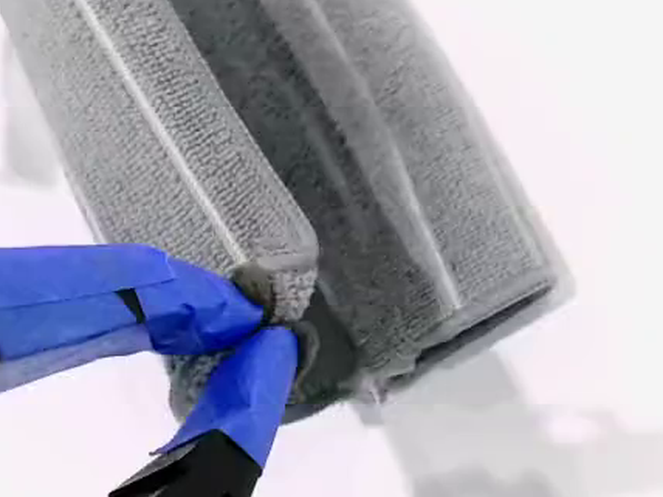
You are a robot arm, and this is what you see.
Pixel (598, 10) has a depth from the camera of 184 millimeters.
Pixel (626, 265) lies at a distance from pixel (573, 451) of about 56 millimeters.
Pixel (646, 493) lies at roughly 195 millimeters from the camera.
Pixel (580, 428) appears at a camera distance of 201 millimeters.
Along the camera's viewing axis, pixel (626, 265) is 194 millimeters out.
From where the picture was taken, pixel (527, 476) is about 206 millimeters away.
